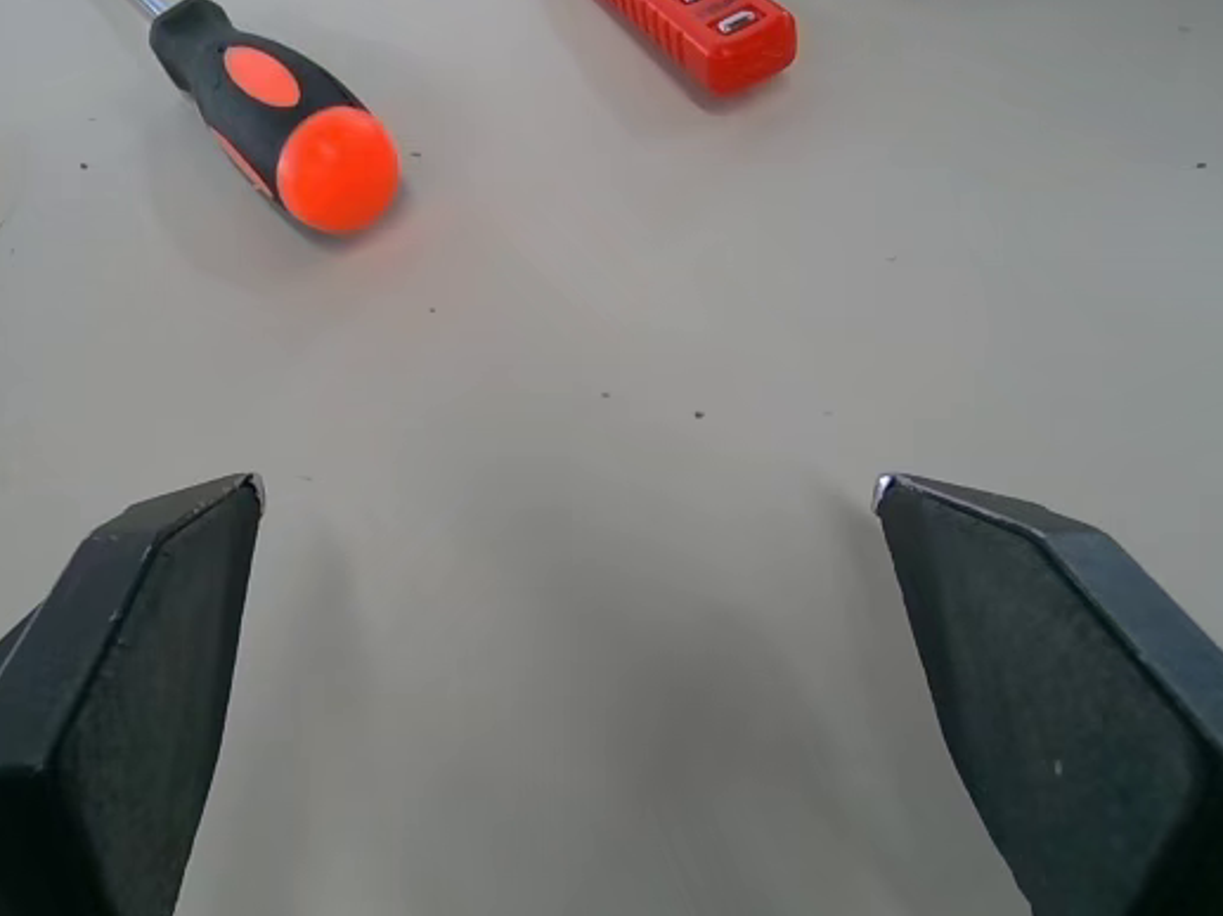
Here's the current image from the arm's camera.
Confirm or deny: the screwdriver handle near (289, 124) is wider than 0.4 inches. yes
